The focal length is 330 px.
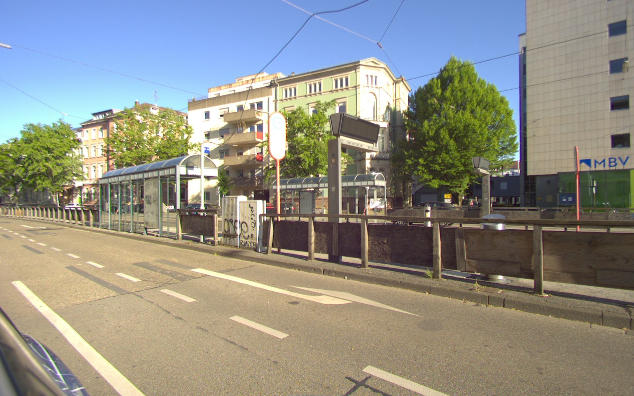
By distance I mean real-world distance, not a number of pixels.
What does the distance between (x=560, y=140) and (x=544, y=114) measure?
118 inches

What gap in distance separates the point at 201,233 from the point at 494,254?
27.4 feet

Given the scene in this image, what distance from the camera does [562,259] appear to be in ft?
14.6

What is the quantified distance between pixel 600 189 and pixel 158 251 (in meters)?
37.9

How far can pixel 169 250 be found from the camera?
9.95m

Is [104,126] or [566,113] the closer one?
[566,113]

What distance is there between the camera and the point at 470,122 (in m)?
27.8

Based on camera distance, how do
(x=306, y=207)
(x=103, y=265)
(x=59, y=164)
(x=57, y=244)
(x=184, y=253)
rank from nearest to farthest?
(x=103, y=265), (x=184, y=253), (x=57, y=244), (x=306, y=207), (x=59, y=164)

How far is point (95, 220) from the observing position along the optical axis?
57.9ft

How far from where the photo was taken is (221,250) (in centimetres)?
914

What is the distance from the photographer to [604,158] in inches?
1176

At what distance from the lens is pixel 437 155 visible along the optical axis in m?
31.1

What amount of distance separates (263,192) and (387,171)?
64.6 feet

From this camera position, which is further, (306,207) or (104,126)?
(104,126)

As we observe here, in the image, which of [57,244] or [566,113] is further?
[566,113]

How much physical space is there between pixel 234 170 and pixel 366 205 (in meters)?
27.3

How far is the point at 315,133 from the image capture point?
33191 millimetres

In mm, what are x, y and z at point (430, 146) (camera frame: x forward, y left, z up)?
(28983, -10437, 4364)

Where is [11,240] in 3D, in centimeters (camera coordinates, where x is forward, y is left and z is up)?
(1349, 1233, -174)

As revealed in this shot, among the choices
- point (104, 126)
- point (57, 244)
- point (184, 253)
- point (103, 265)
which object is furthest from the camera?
point (104, 126)

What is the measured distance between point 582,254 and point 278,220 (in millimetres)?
5948

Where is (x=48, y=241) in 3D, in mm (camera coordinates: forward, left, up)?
(12959, 10368, -1711)

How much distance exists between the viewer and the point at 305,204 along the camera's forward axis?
23139mm
